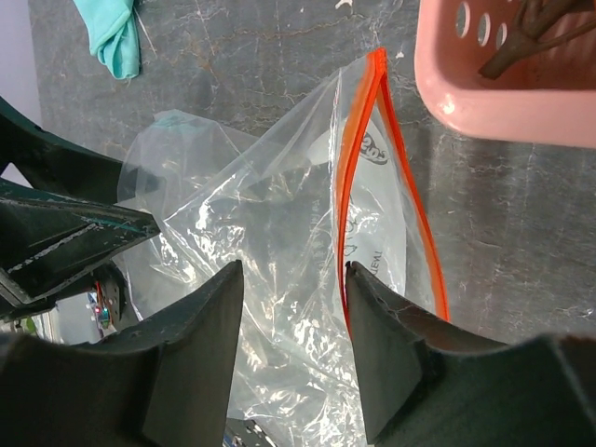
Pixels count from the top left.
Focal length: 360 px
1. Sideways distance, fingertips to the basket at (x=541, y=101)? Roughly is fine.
right: 5 cm
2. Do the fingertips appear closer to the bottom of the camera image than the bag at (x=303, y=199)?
yes
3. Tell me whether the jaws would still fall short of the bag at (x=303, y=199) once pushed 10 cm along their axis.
no
